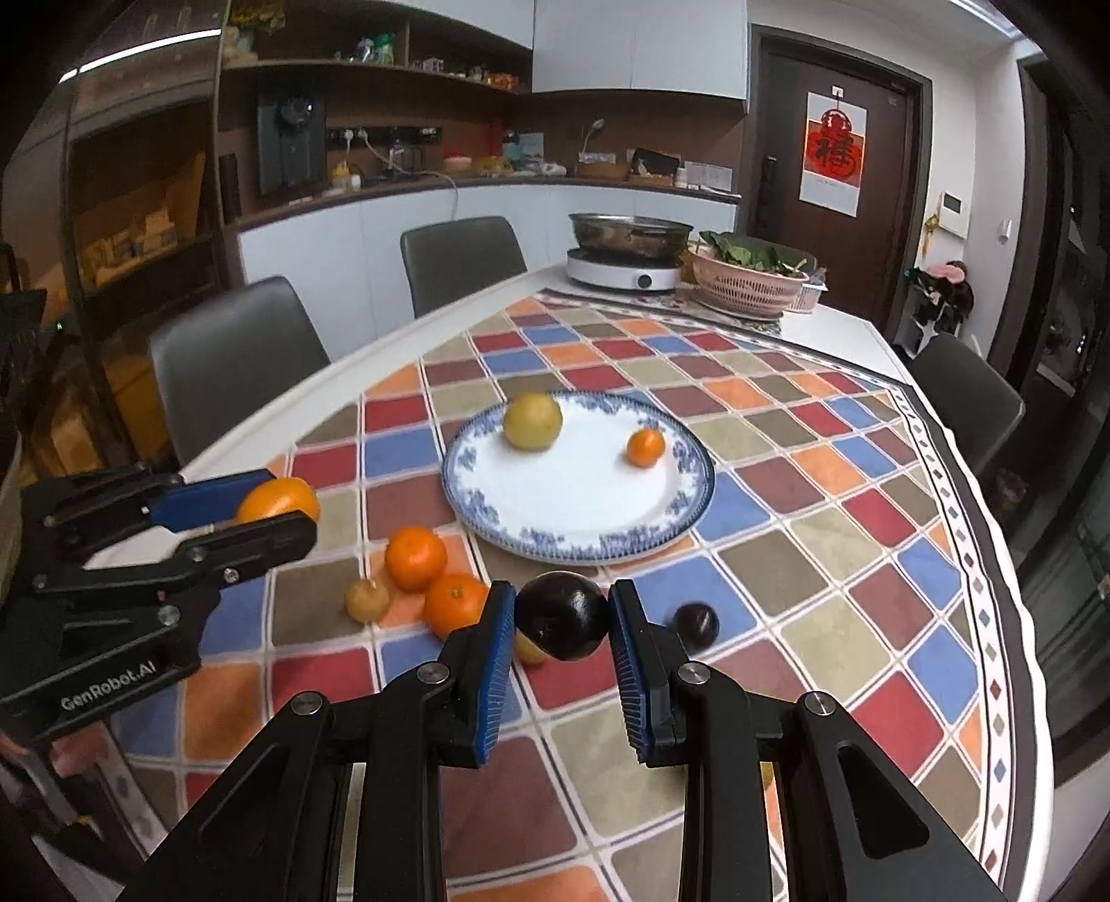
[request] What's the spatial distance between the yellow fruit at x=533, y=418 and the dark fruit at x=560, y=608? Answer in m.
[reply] 0.244 meters
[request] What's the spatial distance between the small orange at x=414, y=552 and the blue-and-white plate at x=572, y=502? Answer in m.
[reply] 0.126 meters
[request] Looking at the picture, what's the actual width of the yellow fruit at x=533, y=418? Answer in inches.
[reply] 1.9 inches
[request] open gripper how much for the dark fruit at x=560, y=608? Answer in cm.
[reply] 2.7 centimeters
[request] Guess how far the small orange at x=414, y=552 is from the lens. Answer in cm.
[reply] 24.0 centimeters
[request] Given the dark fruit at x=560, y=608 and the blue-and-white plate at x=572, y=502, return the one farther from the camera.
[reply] The blue-and-white plate
